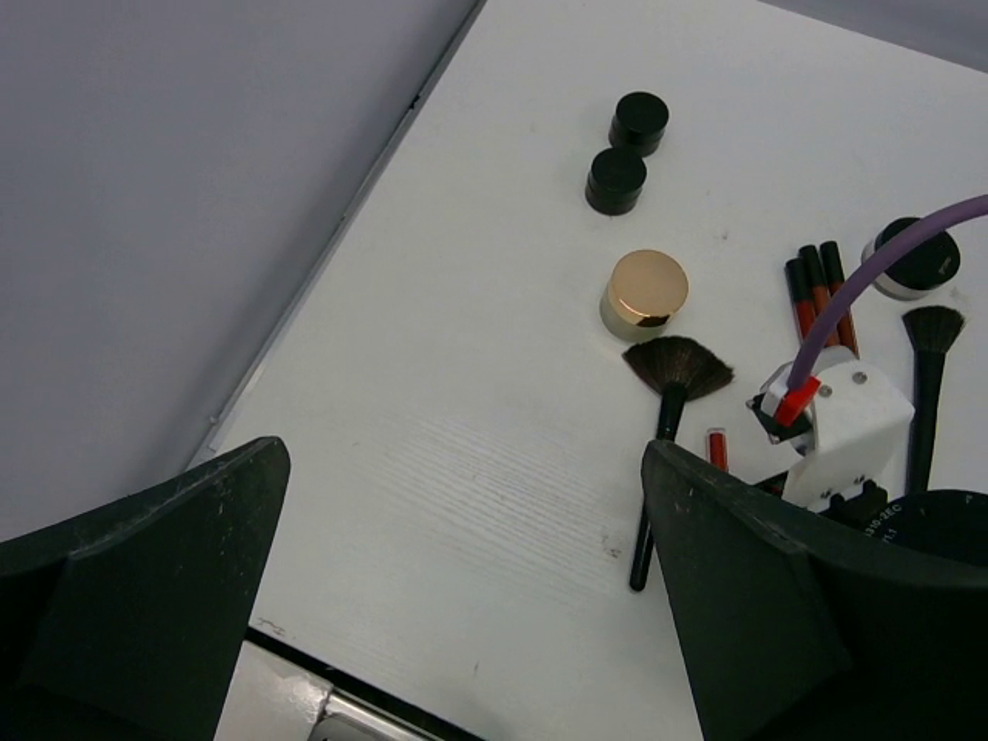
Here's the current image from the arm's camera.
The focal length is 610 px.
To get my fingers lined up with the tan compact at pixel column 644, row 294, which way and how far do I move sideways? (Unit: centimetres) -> 11.4 centimeters right
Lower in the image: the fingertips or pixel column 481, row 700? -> Pixel column 481, row 700
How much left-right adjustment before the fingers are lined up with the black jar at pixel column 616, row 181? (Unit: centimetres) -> 10.5 centimeters right
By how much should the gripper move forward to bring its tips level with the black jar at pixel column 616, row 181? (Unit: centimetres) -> Roughly 34.0 centimeters
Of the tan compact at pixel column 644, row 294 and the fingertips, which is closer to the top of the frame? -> The tan compact at pixel column 644, row 294
